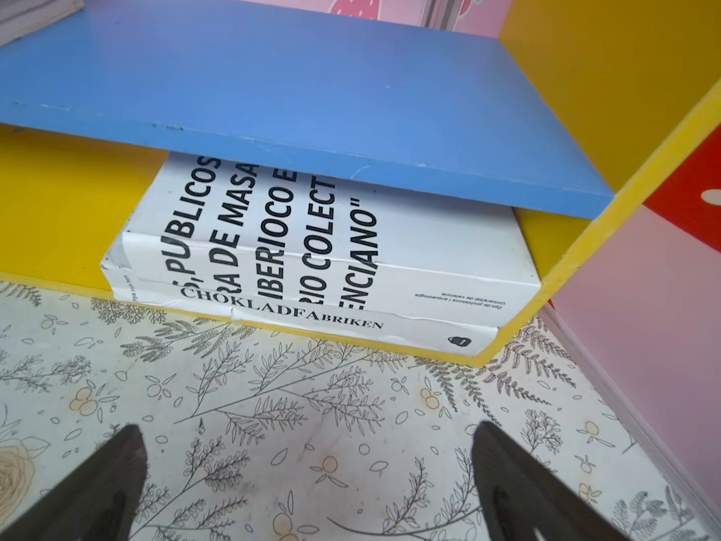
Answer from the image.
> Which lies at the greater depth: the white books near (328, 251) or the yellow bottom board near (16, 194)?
The yellow bottom board.
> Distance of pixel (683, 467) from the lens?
10 in.
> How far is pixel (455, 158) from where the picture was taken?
6 in.
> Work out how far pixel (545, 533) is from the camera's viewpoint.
3 in.
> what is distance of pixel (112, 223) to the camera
10 in.
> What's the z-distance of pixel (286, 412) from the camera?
8 in.
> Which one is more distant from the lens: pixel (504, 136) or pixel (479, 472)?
Pixel (504, 136).
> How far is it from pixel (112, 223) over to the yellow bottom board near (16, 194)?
4 in.
